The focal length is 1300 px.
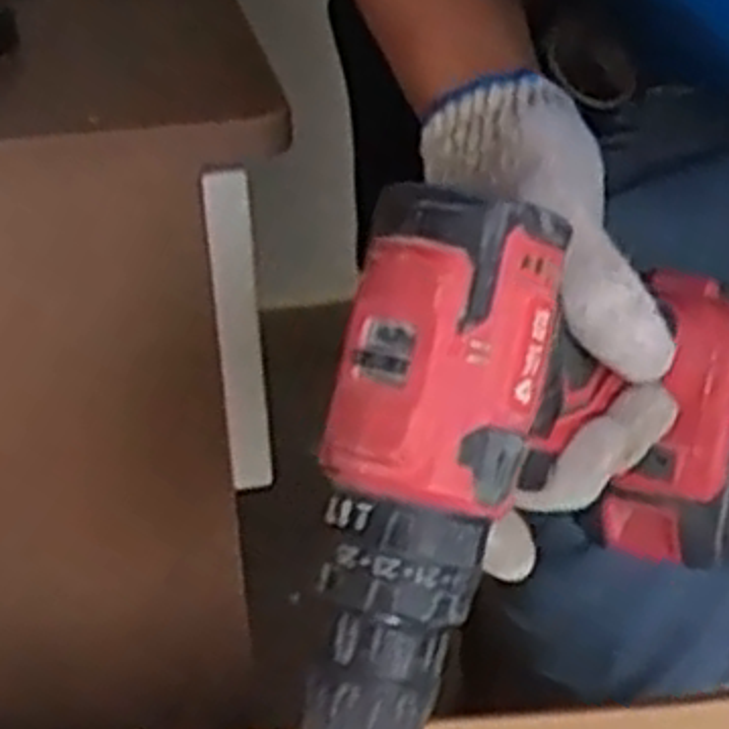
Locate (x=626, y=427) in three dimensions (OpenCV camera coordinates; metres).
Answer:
(0.086, 0.021, 0.420)

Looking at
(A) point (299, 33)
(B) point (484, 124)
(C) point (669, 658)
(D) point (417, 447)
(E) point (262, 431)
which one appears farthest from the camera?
(A) point (299, 33)

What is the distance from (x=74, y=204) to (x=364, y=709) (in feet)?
0.845

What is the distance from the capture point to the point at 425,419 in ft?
1.129

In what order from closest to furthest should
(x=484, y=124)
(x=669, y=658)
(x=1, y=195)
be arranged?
(x=484, y=124), (x=1, y=195), (x=669, y=658)

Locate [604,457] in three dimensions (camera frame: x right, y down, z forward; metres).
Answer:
(0.078, 0.031, 0.420)

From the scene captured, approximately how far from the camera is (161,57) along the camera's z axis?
0.651 meters

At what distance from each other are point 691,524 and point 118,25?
36.3cm

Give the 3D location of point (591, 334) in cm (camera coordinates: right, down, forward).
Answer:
(6.9, -0.9, 39.0)

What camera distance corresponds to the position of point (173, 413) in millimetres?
588

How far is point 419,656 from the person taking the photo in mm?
358

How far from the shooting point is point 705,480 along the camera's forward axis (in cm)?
47.3

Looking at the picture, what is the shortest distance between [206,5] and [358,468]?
39.5 centimetres

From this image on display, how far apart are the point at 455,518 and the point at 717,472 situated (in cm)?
15.8

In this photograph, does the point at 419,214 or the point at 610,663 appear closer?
the point at 419,214

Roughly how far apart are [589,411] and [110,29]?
1.119 ft

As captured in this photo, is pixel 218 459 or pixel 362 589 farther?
pixel 218 459

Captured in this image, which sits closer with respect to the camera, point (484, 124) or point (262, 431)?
point (484, 124)

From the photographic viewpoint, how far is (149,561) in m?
0.618

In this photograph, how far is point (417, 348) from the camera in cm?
34.5

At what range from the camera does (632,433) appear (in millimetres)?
422

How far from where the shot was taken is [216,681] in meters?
0.670

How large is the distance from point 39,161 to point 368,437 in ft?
0.763
